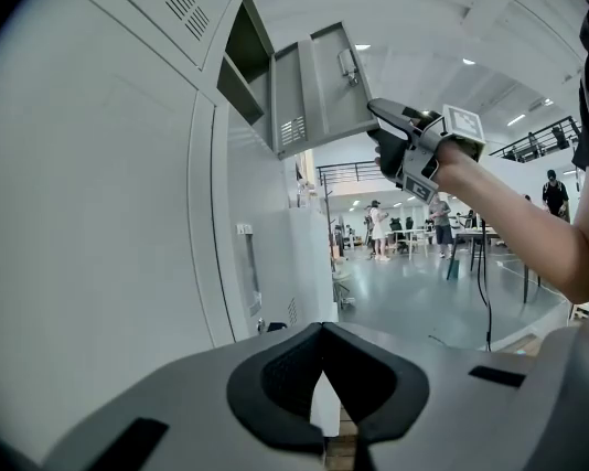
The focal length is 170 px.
[INFO] distance from camera to the spot at (266, 237) (millimeters): 299
[INFO] the spot at (302, 258) vs the spot at (286, 229) closest: spot at (286, 229)
[INFO] the spot at (233, 216) camera range (millimeters): 209
[INFO] range the spot at (181, 335) to the spot at (239, 301) (millimeters): 82
[INFO] depth at the spot at (181, 335) (millimeters): 112
[INFO] farther target (the spot at (239, 301), the spot at (197, 220)): spot at (239, 301)
[INFO] straight-line distance the spot at (197, 220) to the spot at (302, 258) (millimeters): 400
